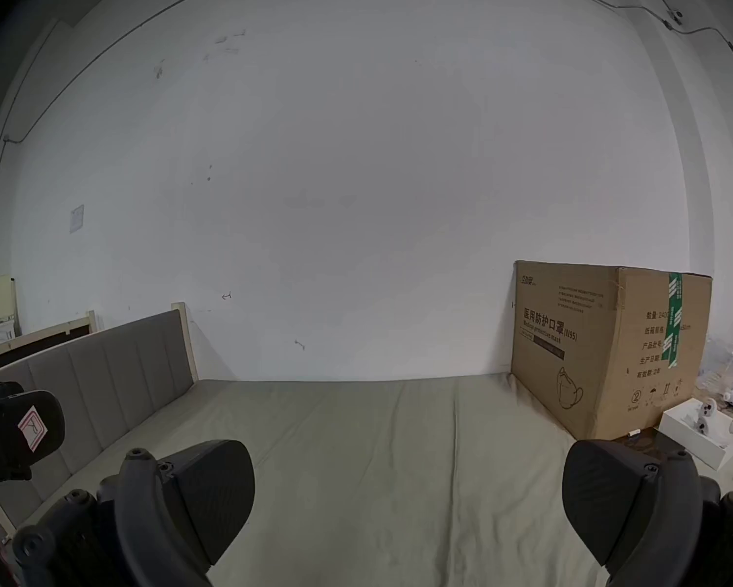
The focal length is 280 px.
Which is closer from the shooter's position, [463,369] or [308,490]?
[308,490]

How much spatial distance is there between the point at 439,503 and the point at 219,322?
1134mm

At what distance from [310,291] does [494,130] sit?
1046 mm

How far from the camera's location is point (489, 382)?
3.323ft

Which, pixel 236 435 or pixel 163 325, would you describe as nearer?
pixel 236 435

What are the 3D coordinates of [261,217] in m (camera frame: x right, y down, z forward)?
(-0.449, -0.324, 1.113)

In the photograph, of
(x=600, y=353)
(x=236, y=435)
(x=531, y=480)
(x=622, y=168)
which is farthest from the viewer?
(x=622, y=168)

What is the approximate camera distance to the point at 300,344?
115.7 cm

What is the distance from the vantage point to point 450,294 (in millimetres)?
1091

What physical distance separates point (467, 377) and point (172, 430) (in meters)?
1.163

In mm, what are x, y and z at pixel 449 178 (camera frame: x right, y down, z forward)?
(326, -472, 1038)

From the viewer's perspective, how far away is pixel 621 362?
1.550 ft

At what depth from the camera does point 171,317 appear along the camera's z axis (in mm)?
1066

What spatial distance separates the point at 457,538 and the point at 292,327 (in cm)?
97.5

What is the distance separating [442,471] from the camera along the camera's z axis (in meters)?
0.549

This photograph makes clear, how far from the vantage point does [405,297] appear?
3.629 feet

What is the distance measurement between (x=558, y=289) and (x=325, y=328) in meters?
0.887

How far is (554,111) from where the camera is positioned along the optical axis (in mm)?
934

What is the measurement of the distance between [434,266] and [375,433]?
0.668 m

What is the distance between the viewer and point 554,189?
3.258 ft

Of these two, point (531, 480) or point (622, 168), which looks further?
point (622, 168)

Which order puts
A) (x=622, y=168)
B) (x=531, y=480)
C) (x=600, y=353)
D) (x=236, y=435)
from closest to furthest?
(x=531, y=480)
(x=600, y=353)
(x=236, y=435)
(x=622, y=168)

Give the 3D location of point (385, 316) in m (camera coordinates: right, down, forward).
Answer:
(0.078, 0.091, 1.119)
